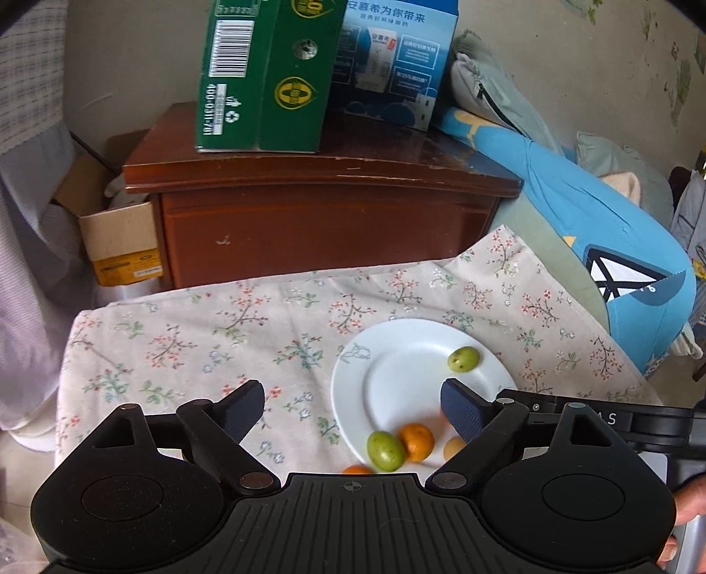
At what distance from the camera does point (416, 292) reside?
43.8 centimetres

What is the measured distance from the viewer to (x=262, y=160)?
0.269 metres

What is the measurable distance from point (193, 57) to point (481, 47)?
0.611 meters

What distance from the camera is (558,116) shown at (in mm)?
788

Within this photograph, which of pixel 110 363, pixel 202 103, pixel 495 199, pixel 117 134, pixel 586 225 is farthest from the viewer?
pixel 117 134

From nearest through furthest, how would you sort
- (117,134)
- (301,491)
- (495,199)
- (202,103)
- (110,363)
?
(301,491) → (202,103) → (110,363) → (495,199) → (117,134)

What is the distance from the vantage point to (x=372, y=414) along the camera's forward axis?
288 millimetres

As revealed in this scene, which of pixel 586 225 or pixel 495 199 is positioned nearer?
pixel 586 225

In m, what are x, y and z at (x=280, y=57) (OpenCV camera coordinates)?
(-0.061, -0.206, 0.212)

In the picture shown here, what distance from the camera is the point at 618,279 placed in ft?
0.979

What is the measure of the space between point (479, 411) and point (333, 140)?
336 mm

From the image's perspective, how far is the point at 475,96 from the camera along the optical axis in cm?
42.3

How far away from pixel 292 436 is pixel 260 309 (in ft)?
0.501

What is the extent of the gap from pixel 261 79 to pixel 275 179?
9.8 cm

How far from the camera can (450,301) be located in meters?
0.438

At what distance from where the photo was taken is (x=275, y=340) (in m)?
0.336

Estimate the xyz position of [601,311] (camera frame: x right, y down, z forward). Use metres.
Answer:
(0.305, 0.007, 0.323)

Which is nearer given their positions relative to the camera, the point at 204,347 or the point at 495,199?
the point at 204,347

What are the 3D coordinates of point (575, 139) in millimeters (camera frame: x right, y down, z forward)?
(769, -576, 849)

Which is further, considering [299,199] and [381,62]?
[381,62]

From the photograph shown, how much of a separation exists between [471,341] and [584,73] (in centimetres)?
111.0

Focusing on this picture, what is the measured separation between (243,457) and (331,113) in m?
0.550

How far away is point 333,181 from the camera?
1.025 feet
